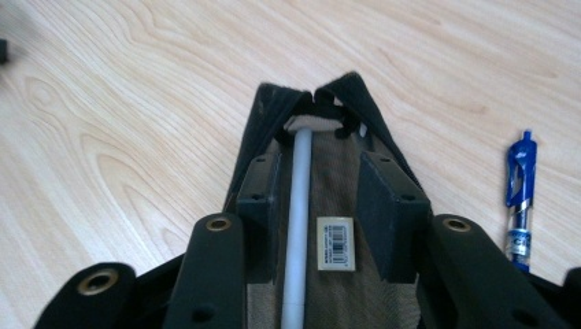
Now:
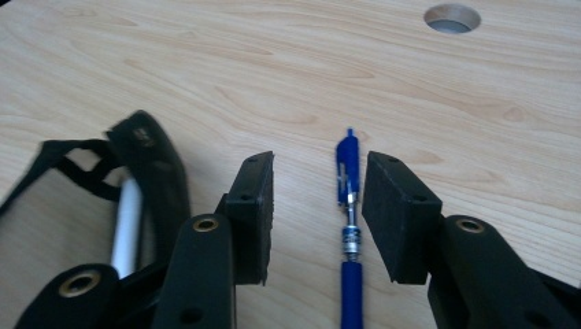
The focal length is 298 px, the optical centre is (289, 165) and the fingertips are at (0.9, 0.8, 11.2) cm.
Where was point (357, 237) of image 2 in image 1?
[527, 241]
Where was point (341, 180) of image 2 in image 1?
[514, 182]
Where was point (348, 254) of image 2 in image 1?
[515, 255]
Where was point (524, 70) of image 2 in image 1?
out of view
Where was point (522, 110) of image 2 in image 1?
out of view
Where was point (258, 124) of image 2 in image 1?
[423, 100]
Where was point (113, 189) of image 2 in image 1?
[288, 137]
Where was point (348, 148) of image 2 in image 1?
[524, 152]
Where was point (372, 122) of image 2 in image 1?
[548, 128]
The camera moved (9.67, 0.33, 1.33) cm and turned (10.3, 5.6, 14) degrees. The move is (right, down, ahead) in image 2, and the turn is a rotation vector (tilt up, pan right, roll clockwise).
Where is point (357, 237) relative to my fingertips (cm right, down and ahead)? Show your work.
Same point in image 1: (527, 241)
Lens distortion: small
Without the rotation = (527, 241) rotated by (-10.3, -5.6, -14) degrees = (509, 236)
Disparity in x = 509 - 357 = 152 px
Pixels from centre = 509 - 289 = 220 px
Depth = (focal length × move right - pixels from centre × move ahead) / disparity = (298 × 9.67 - 220 × 1.33) / 152 = (2881.66 - 292.6) / 152 = 2589.06 / 152 = 17.0 cm
Right of the camera = (x - centre x) × depth / focal length = (357 - 289) × 17.0 / 298 = 3.9 cm
Down from the camera = (y - centre y) × depth / focal length = (237 - 165) × 17.0 / 298 = 4.1 cm
From the fingertips = (right, down, depth) - fingertips = (3.9, 4.1, 17.0) - (0.9, 0.8, 11.2) = (3.0, 3.3, 5.8) cm
If I closed now, would that point be between the fingertips? no
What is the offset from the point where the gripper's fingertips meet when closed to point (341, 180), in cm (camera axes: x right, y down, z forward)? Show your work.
Same point in image 1: (514, 182)
Lens distortion: small
Without the rotation = (514, 182) rotated by (-10.3, -5.6, -14) degrees = (477, 184)
Disparity in x = 477 - 341 = 136 px
Pixels from centre = 477 - 289 = 188 px
Depth = (focal length × move right - pixels from centre × move ahead) / disparity = (298 × 9.67 - 188 × 1.33) / 136 = (2881.66 - 250.04) / 136 = 2631.62 / 136 = 19.4 cm
Right of the camera = (x - centre x) × depth / focal length = (341 - 289) × 19.4 / 298 = 3.4 cm
Down from the camera = (y - centre y) × depth / focal length = (180 - 165) × 19.4 / 298 = 1.0 cm
From the fingertips = (right, down, depth) - fingertips = (3.4, 1.0, 19.4) - (0.9, 0.8, 11.2) = (2.5, 0.2, 8.2) cm
If I closed now, would that point be between the fingertips? no
